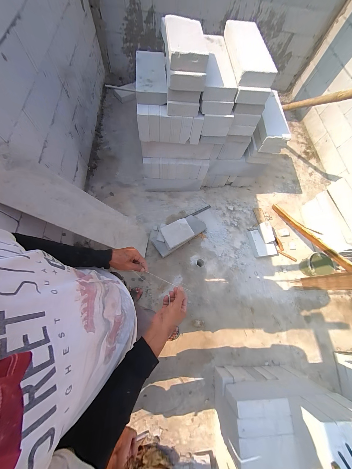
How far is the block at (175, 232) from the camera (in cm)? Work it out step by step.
Opposite edges: (164, 241), (192, 229)
Actual size ≈ 28.3 cm
Size in the image = sqrt((192 - 164)^2 + (241 - 229)^2) = 30 px
Focal length ≈ 160 px
Distance = focal length * actual size / size in the image = 160 * 28.3 / 30 = 150.9 cm
